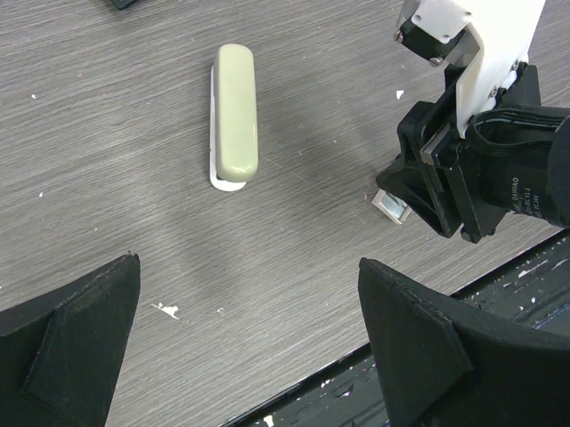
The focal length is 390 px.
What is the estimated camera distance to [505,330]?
0.079m

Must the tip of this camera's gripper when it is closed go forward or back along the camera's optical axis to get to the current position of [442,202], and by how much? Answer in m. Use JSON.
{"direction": "forward", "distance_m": 0.099}

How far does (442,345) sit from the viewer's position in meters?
0.085

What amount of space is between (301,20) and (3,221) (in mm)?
289

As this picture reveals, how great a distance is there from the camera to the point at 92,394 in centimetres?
10.1

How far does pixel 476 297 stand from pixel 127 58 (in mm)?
374

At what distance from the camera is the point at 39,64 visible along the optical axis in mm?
269

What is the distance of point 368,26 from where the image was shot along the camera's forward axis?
361 mm

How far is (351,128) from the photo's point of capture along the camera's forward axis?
13.70 inches

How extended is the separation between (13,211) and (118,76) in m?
0.126

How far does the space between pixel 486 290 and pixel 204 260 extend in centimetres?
27.2

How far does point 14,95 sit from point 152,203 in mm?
125

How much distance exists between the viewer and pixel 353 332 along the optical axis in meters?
0.336

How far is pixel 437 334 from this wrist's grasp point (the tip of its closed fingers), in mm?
78

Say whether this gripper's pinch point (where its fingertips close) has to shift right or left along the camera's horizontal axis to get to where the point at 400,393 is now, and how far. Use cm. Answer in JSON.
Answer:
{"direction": "right", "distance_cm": 4.6}

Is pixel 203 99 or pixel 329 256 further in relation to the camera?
pixel 329 256

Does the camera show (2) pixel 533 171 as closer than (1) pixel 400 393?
No

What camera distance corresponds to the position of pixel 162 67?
0.298 meters

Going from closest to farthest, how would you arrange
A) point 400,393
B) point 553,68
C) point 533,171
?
point 400,393 < point 533,171 < point 553,68

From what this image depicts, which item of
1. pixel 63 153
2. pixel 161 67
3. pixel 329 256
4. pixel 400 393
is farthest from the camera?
pixel 329 256

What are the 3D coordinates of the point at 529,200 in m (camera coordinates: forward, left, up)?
(0.201, -0.121, 0.006)

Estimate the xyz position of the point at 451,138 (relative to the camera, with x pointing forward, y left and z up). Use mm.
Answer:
(202, -84, 38)

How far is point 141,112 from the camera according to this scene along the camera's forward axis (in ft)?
0.952

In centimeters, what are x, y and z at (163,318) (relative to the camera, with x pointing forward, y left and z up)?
(28.6, 9.3, -8.0)

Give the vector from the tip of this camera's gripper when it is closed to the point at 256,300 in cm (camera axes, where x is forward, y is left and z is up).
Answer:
(16.1, 0.9, -5.1)

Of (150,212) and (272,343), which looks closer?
(150,212)

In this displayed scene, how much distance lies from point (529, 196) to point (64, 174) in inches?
11.50
